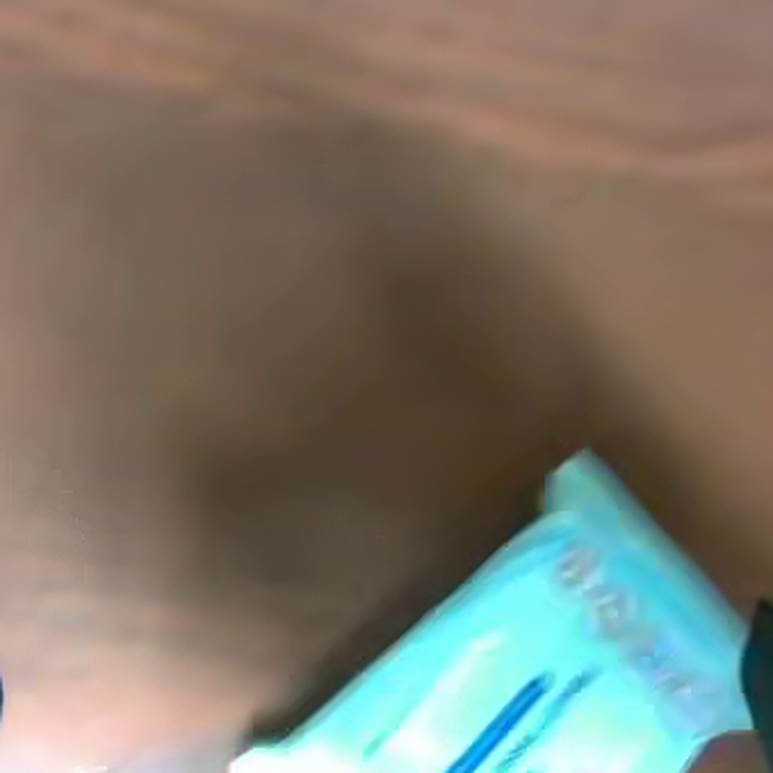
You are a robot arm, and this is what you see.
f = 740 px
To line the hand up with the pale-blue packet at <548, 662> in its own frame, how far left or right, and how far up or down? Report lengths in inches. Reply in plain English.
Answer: The sideways and vertical offset from the gripper's axis to the pale-blue packet at <548, 662> is 2.0 in right and 2.7 in down.
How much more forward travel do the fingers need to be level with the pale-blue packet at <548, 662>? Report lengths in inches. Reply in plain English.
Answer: To be level with the pale-blue packet at <548, 662>, the gripper must still advance 3.0 in.
